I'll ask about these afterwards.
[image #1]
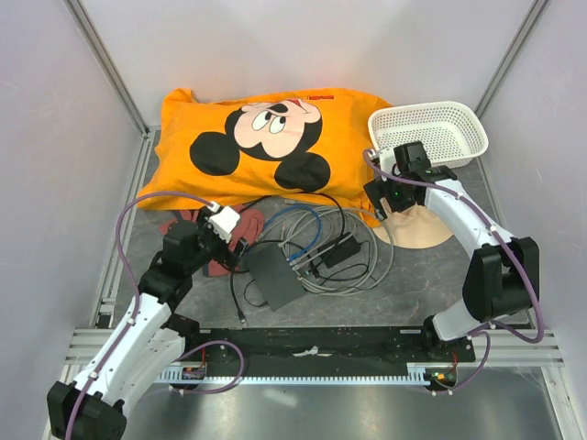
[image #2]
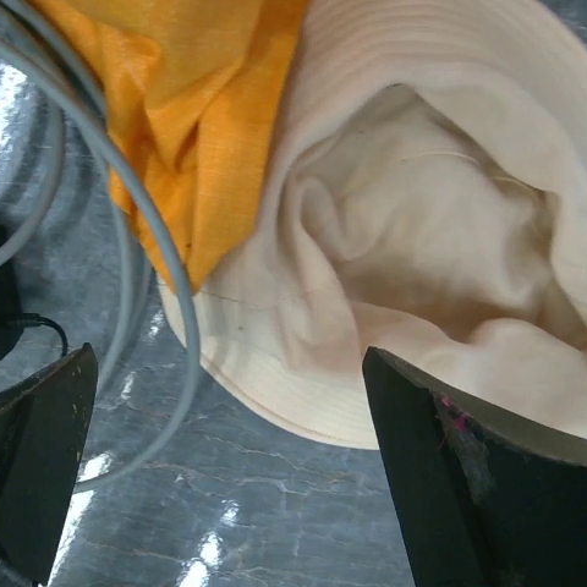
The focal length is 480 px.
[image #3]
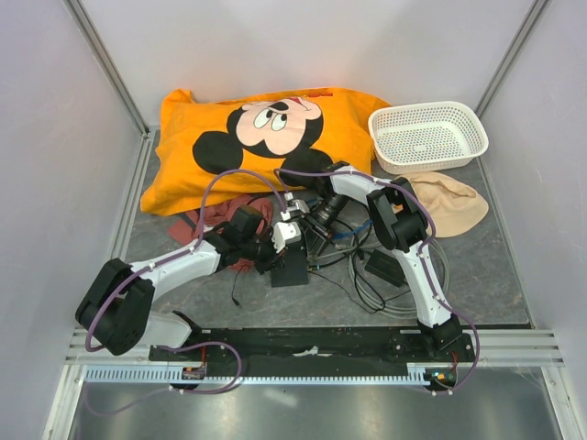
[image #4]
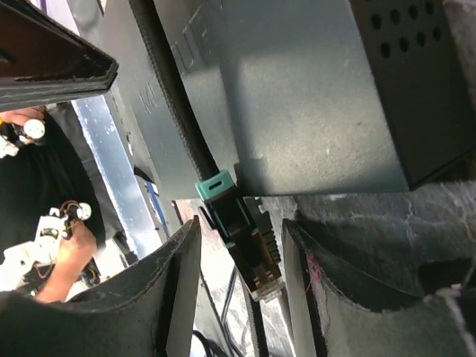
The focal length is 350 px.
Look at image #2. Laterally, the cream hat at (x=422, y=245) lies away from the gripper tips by 4 in to the right.
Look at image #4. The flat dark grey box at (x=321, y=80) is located 4 in from the end effector's fingertips.
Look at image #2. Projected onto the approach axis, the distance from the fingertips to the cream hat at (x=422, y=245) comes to 4 in.
